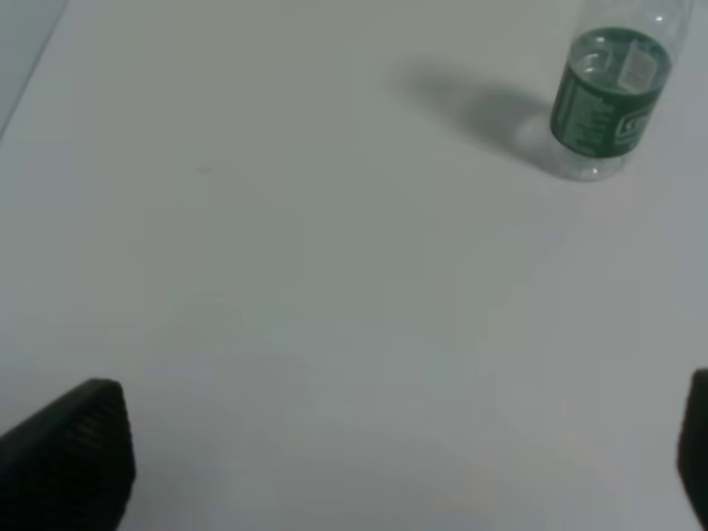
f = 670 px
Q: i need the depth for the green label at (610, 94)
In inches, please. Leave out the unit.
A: 15.3
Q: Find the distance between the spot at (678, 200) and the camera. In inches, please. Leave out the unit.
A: 17.4
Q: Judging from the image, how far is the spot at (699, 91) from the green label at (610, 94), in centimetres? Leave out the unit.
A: 16.8
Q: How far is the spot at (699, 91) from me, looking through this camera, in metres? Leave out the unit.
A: 0.508
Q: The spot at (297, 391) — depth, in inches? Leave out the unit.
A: 14.2
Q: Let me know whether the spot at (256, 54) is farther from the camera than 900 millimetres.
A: No
